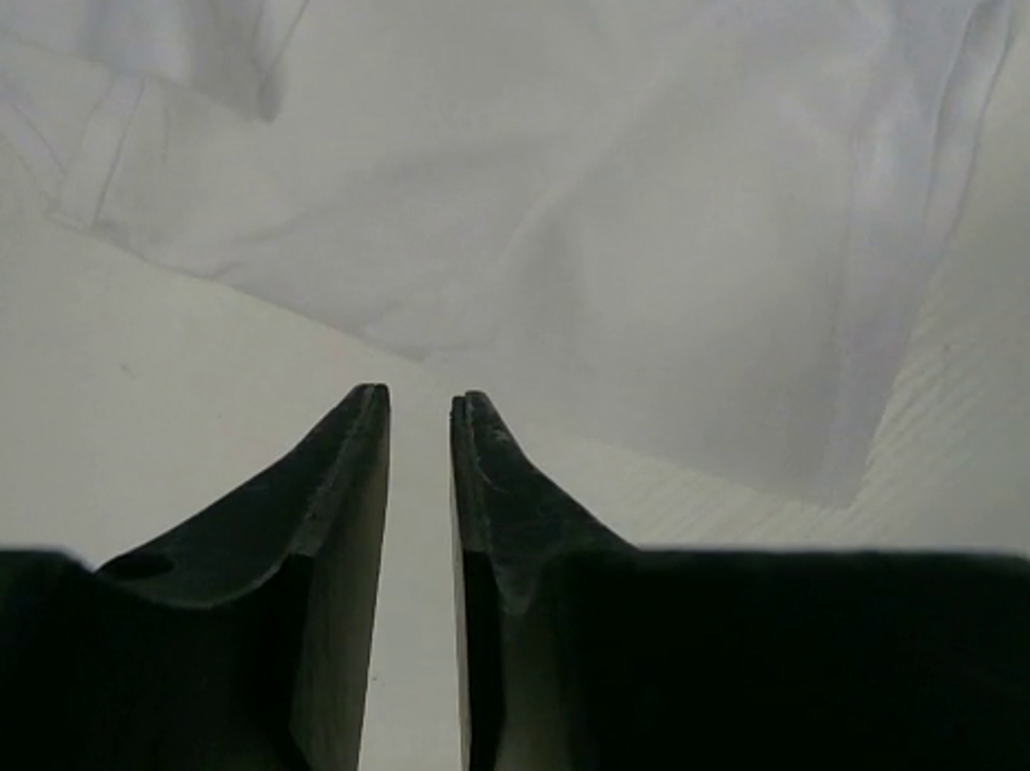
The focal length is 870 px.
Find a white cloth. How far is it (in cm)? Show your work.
Location: (616, 149)
Opposite edges: (1, 129), (975, 129)
Span in pixels = 975 - 1 = 974 px
Real span ≈ 31.7 cm
Distance = focal length * real span / span in pixels = 870 * 31.7 / 974 = 28.3 cm
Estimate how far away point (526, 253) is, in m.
0.275
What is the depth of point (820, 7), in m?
0.238
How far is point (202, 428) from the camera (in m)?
0.320
